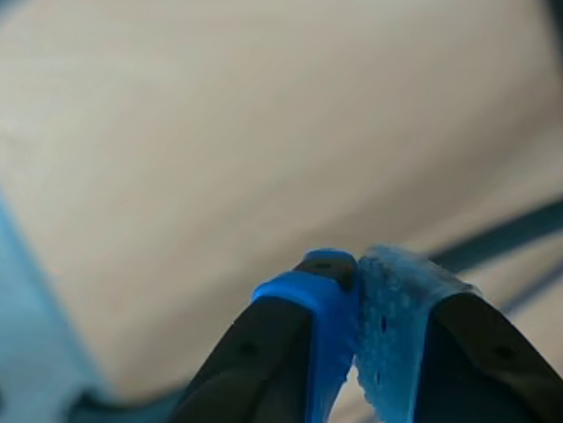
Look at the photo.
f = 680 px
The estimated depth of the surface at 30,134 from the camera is 11 in.
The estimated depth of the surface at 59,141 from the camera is 11 in.
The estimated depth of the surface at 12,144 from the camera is 11 in.
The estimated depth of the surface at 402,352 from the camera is 4 in.
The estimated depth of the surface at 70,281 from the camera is 12 in.
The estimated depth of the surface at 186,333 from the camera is 12 in.
